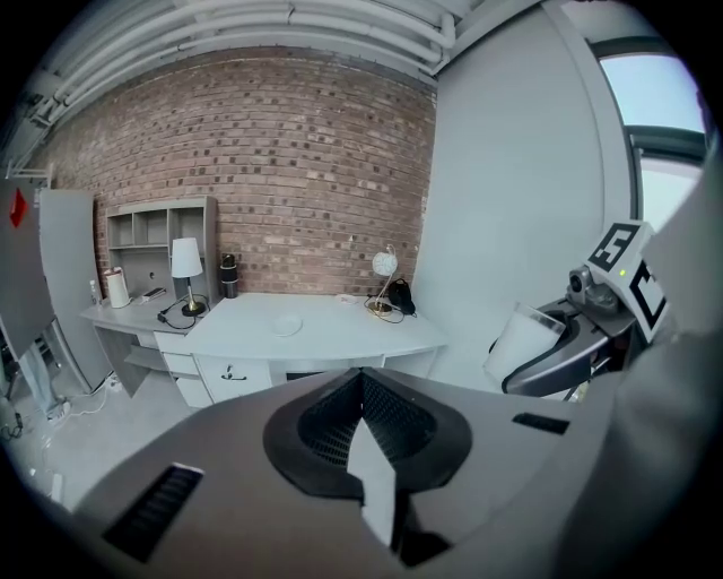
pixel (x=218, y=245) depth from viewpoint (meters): 0.846
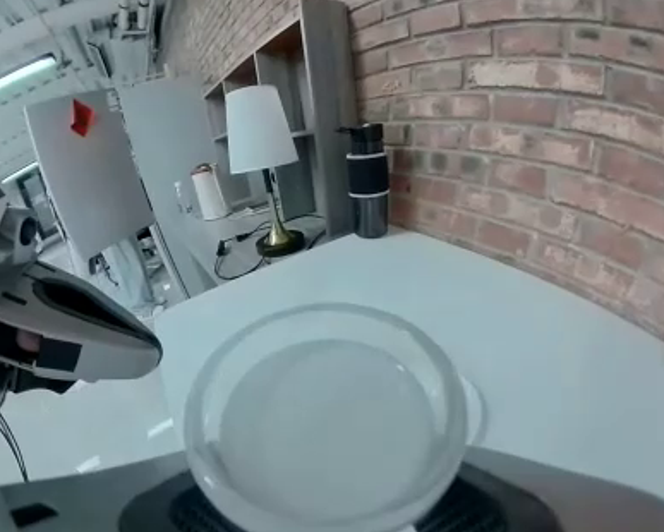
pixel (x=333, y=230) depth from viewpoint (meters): 0.714
